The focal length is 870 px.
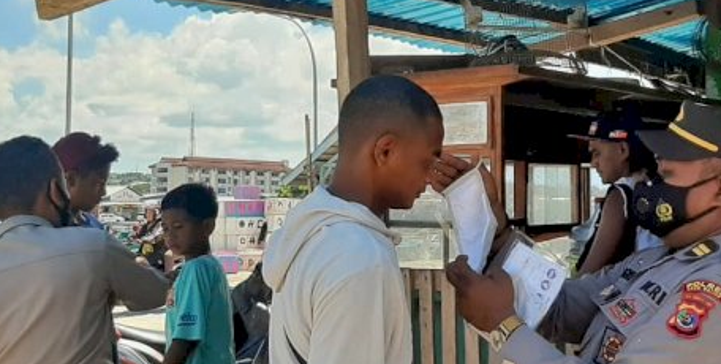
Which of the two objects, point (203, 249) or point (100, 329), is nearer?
point (100, 329)

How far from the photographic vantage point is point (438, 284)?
321 cm

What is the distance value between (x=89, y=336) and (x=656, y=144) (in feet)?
6.38

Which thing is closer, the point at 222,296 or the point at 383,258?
the point at 383,258

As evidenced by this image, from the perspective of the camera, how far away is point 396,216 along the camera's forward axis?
4.47 meters

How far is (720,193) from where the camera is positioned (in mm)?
1835

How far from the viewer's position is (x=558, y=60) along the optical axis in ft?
16.4

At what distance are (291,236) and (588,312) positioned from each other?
0.87 meters

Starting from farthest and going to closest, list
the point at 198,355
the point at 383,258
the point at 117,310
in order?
the point at 117,310, the point at 198,355, the point at 383,258

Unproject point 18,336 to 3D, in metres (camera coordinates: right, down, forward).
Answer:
(-1.06, 0.48, 2.80)

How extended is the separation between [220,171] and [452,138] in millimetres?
46903

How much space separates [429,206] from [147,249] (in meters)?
1.54

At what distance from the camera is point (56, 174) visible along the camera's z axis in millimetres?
3057

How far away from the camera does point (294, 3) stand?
5748 millimetres

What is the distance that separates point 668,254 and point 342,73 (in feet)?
5.29

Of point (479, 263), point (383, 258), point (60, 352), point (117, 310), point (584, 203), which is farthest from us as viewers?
point (117, 310)

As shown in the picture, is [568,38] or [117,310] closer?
[568,38]

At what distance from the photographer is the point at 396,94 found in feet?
5.69

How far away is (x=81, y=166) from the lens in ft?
13.7

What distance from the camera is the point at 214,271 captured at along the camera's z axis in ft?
11.7

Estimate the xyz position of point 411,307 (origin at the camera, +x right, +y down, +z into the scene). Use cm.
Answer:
(20, 48, 329)

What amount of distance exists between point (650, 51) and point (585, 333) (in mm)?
6045

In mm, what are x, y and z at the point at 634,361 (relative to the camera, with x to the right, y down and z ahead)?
(518, 339, 1605)
